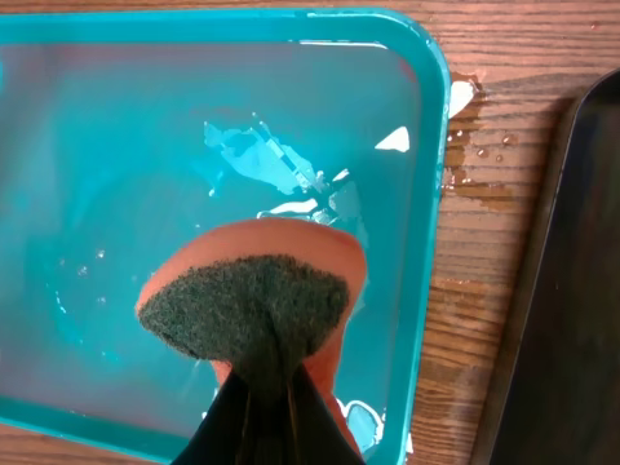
Input: Verify: the spot at pixel (88, 301) has smaller depth from the camera than the spot at pixel (415, 191). Reply YES or NO.
Output: NO
Input: Going by depth from the camera, is the spot at pixel (141, 240) the nearer one relative to the spot at pixel (416, 65)? Reply YES or NO.
Output: NO
Input: How far away from the viewer does the spot at pixel (140, 71) sit?
Output: 26.4 cm
Input: Work out how far the spot at pixel (368, 435) is from the spot at pixel (141, 240).
Output: 20.0 cm
Input: Find the depth of the spot at pixel (243, 131).
Output: 26.0 cm
Input: does the spot at pixel (368, 435) sit further than 10 cm away from the lens
Reply YES or NO.
Output: YES
Input: Work out how far the spot at pixel (88, 301) is from the spot at pixel (415, 191).
Output: 24.1 cm
